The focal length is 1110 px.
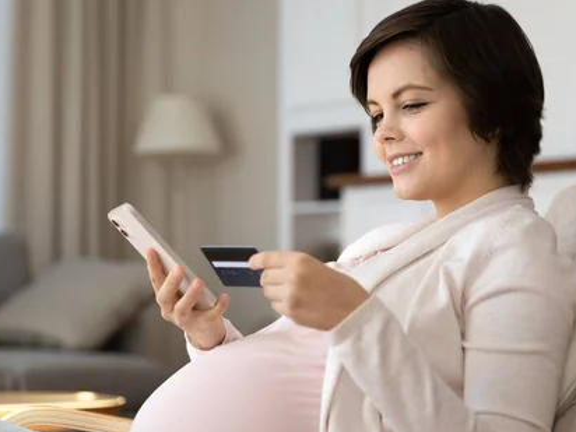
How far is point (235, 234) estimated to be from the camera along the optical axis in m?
5.88

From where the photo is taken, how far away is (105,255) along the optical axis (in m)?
5.69

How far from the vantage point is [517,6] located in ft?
13.4

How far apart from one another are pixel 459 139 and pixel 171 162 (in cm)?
457

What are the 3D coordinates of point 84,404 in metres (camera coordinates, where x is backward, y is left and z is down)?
(-2.12, 0.39, 0.36)

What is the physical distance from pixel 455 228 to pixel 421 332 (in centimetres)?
17

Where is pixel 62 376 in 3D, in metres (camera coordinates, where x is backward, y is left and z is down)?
(-3.90, 0.79, 0.56)

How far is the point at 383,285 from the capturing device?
137 centimetres

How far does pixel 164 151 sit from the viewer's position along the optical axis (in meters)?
5.38

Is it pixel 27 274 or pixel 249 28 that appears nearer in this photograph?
pixel 27 274

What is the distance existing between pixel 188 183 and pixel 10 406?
4053 mm

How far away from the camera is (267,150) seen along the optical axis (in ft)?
18.8

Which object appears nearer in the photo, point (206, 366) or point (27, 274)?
point (206, 366)

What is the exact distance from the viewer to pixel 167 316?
156 cm

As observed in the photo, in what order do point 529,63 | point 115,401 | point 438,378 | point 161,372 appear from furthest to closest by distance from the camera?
point 161,372
point 115,401
point 529,63
point 438,378

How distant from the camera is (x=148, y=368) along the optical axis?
418 centimetres

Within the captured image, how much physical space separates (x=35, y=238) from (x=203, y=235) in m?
1.01

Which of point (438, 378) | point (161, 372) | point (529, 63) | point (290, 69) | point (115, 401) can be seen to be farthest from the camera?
point (290, 69)

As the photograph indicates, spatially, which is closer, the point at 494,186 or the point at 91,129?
the point at 494,186

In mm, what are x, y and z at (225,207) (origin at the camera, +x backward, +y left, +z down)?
(-5928, 331, -45)

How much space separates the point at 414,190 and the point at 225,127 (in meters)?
4.52

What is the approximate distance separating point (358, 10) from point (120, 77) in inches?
61.2

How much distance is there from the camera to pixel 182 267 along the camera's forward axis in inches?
58.3
